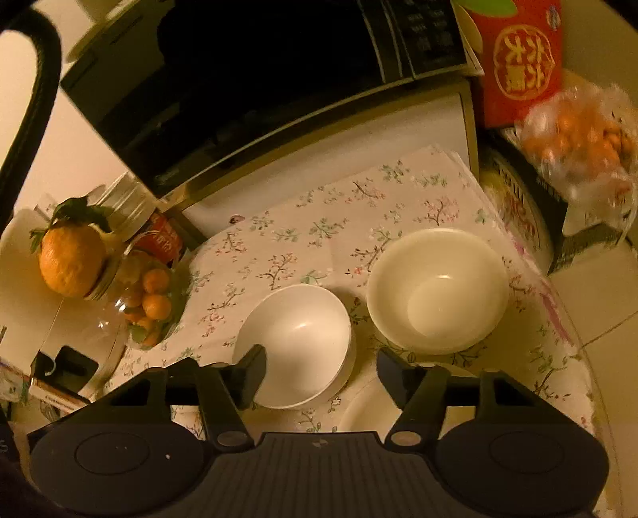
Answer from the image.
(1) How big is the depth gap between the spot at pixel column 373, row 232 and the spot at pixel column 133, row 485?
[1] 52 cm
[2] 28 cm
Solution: 2
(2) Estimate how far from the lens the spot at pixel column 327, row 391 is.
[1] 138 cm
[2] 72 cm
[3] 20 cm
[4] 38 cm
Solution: 3
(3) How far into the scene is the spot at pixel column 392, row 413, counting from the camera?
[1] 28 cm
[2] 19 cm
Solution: 2
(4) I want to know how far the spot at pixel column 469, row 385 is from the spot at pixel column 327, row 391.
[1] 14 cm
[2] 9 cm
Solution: 1
